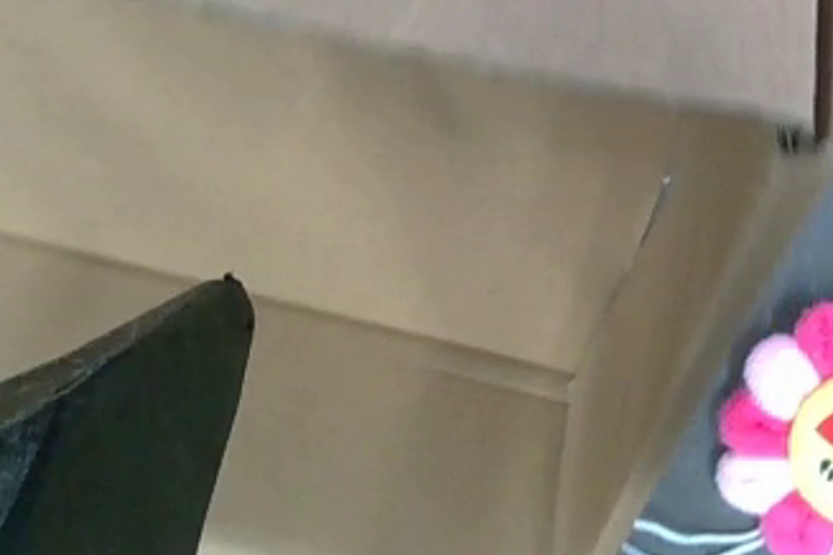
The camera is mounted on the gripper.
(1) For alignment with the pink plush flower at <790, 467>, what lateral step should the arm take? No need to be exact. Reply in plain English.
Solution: The sideways correction needed to align the end effector with the pink plush flower at <790, 467> is 6 cm to the right.
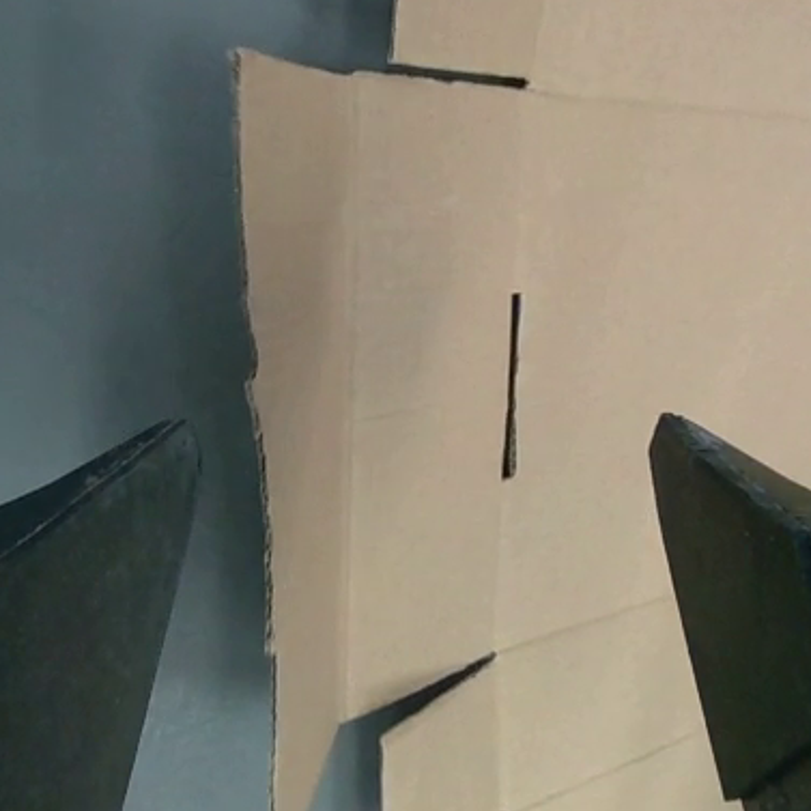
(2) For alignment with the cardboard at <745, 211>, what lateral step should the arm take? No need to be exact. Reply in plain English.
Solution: The sideways correction needed to align the end effector with the cardboard at <745, 211> is 12 cm to the right.
